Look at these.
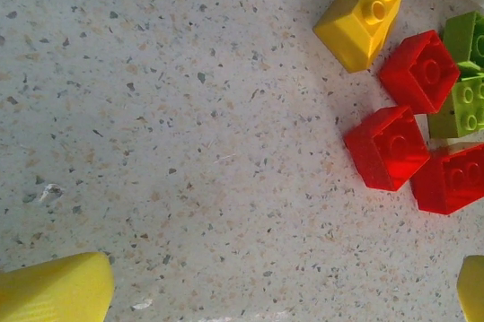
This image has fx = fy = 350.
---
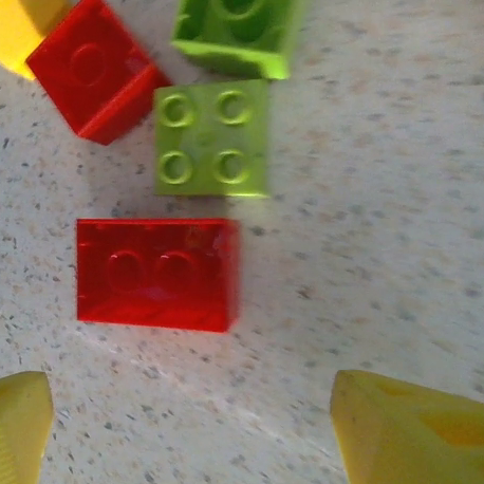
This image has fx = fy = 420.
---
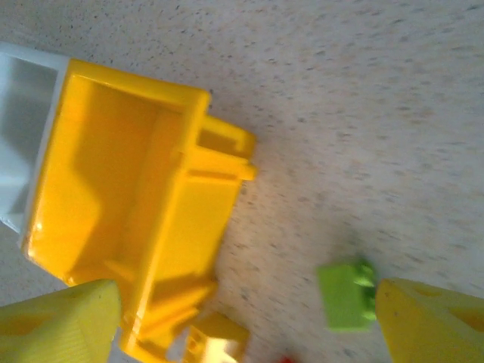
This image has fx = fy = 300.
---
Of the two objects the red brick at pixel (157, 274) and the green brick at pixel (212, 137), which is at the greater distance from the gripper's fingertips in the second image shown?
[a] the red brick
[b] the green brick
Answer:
[b] the green brick
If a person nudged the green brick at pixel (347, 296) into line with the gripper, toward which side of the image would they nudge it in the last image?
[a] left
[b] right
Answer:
[a] left
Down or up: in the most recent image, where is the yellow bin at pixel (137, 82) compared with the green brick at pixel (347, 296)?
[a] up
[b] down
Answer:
[a] up
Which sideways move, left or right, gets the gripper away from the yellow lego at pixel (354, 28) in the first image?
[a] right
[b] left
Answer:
[b] left
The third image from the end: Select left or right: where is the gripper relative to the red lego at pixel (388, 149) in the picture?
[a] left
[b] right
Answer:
[a] left
